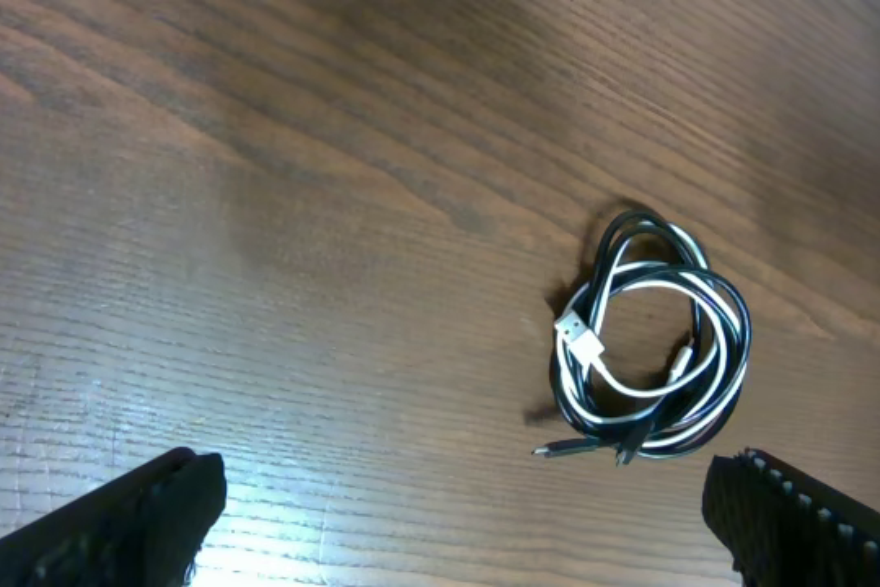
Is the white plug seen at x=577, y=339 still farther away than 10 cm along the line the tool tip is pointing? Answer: yes
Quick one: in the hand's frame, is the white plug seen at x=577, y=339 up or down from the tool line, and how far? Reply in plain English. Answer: In the gripper's own frame, the vertical correction needed to align with the white plug seen at x=577, y=339 is 5.9 cm down.
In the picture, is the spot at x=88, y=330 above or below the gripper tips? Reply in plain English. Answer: In the picture, the spot at x=88, y=330 is above the gripper tips.
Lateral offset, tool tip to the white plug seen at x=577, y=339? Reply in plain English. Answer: The lateral offset of the white plug seen at x=577, y=339 from the gripper fingertips is 5.2 cm right.
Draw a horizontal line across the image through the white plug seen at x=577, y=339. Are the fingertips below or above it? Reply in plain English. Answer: In the image, the fingertips are below the white plug seen at x=577, y=339.
